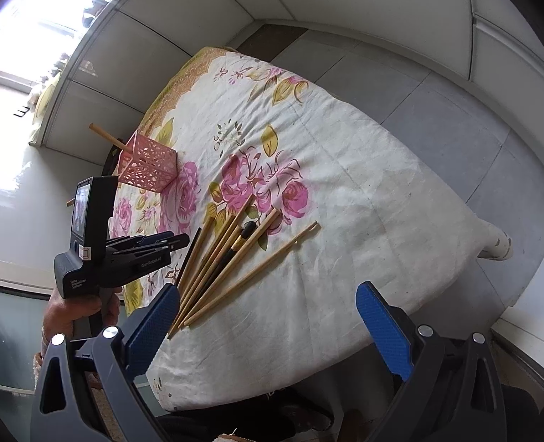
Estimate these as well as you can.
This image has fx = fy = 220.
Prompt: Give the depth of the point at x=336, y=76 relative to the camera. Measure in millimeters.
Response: 593mm.

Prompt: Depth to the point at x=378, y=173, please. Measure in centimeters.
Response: The camera is 18.1cm from the point at x=378, y=173.

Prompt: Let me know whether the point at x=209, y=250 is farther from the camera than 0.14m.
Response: Yes.

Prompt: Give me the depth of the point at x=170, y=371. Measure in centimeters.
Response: Looks like 28.3cm.

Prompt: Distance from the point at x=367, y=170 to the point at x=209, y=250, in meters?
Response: About 0.209m, straight-line.

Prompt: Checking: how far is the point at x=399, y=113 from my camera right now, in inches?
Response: Maybe 18.3in.

